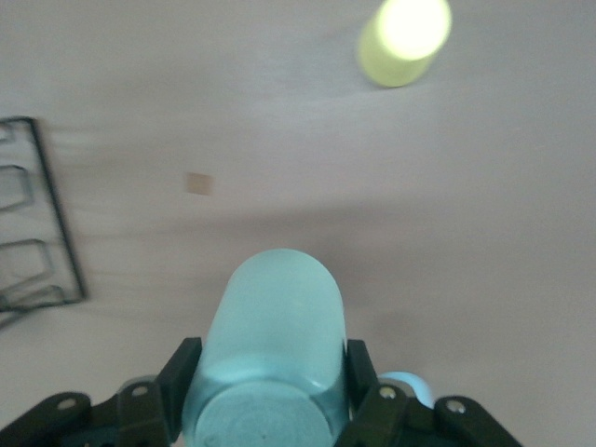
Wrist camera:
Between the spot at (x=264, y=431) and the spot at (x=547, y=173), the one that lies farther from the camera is the spot at (x=547, y=173).
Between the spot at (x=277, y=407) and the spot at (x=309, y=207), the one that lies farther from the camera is the spot at (x=309, y=207).
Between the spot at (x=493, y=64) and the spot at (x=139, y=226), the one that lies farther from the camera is the spot at (x=139, y=226).
